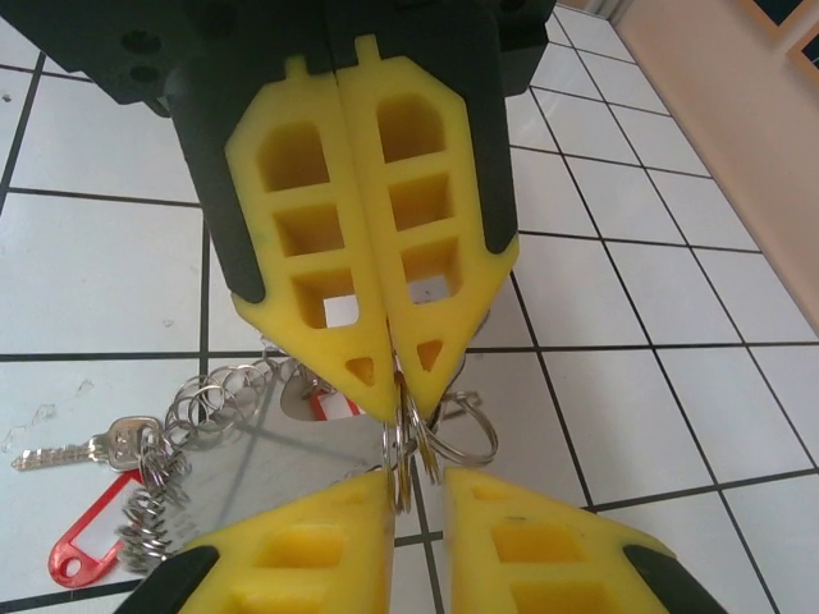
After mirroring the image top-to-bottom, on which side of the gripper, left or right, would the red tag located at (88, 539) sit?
left

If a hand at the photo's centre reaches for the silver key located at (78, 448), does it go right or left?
left

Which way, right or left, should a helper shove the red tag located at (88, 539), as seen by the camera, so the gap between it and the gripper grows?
left

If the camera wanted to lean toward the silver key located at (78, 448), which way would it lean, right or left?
left

